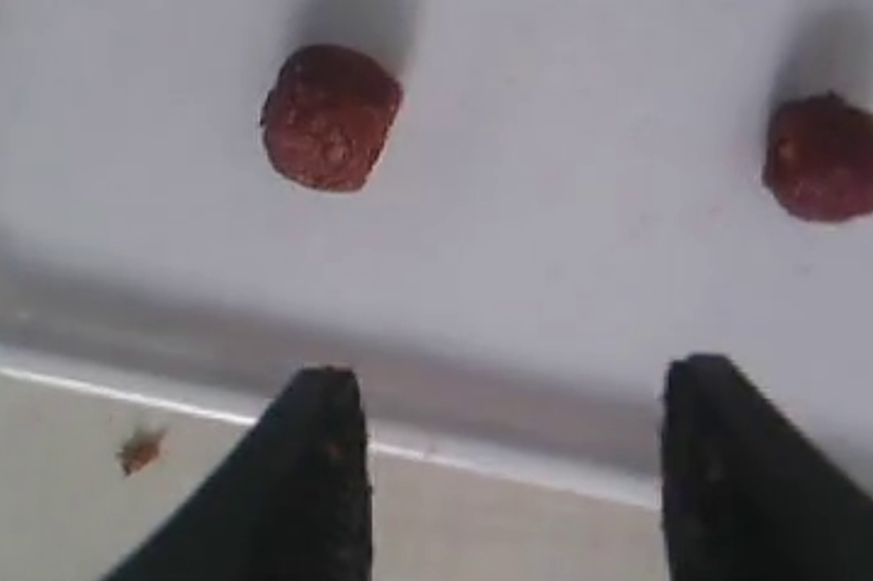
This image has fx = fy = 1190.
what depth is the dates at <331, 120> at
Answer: ~0.230 m
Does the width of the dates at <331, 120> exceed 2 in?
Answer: No
